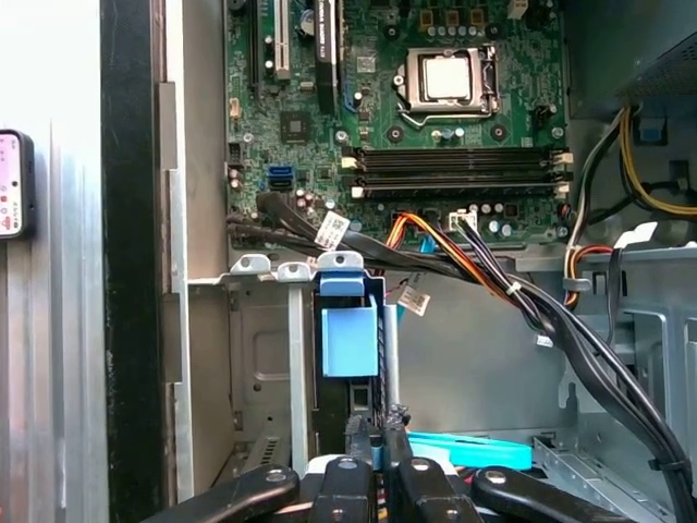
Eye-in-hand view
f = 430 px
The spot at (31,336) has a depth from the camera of 12.4 inches.
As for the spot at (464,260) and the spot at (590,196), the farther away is the spot at (590,196).
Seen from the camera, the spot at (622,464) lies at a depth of 10.4 inches.
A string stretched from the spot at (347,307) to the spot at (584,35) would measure 11.0 inches.
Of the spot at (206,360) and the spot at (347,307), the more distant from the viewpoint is the spot at (206,360).
